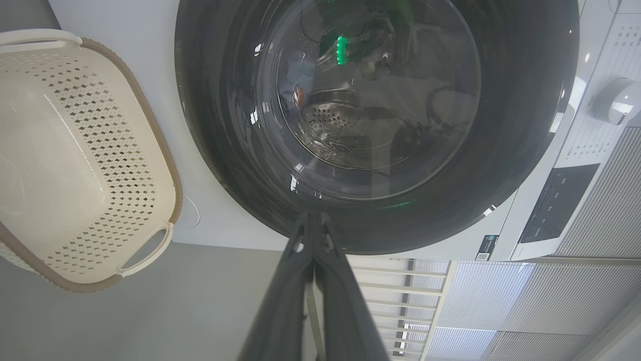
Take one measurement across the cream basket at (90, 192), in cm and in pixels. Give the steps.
Actual span ≈ 30.2 cm
Opposite edges: (90, 40), (90, 291)
Apparent span = 291 − 40 = 251 px
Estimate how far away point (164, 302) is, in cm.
53.4
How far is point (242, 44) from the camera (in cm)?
28.7
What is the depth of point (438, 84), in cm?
30.9
